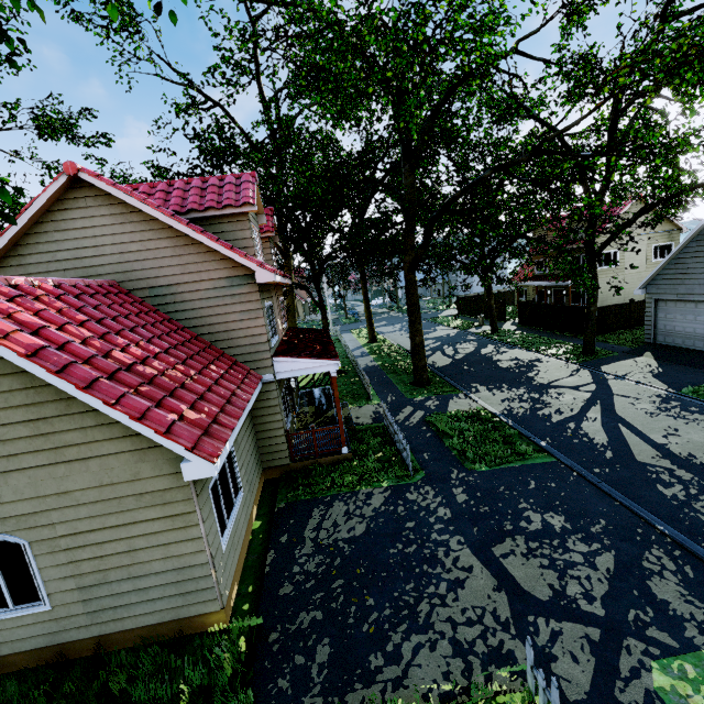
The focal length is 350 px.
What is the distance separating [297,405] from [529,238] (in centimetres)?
1636

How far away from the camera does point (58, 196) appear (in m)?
9.18

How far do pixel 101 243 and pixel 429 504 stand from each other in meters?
11.2

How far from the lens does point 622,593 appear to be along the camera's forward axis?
6152mm

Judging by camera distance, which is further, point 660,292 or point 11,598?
point 660,292

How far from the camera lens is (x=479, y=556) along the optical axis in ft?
24.0

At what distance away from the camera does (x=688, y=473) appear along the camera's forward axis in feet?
30.1

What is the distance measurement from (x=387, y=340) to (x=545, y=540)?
27189 millimetres

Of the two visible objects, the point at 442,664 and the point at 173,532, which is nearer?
the point at 442,664

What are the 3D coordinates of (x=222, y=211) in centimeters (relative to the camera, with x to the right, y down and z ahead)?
(-367, -398, 999)

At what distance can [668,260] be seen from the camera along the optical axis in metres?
17.8

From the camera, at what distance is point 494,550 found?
7402 millimetres

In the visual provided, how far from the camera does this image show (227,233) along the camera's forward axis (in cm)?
1026

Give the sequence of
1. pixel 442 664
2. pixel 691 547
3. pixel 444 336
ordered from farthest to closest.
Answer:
pixel 444 336 → pixel 691 547 → pixel 442 664

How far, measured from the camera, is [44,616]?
5.96 meters

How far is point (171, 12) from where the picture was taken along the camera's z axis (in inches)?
134

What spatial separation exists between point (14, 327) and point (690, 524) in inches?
515

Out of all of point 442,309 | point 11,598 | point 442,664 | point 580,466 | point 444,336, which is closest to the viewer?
point 442,664

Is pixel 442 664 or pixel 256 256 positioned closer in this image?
pixel 442 664

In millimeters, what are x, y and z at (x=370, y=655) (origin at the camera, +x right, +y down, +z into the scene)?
(287, 4796, 5570)

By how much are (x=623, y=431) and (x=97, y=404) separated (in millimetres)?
14389

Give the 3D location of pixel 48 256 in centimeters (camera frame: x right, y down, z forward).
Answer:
(-813, -255, 944)

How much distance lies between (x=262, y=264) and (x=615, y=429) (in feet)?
41.4
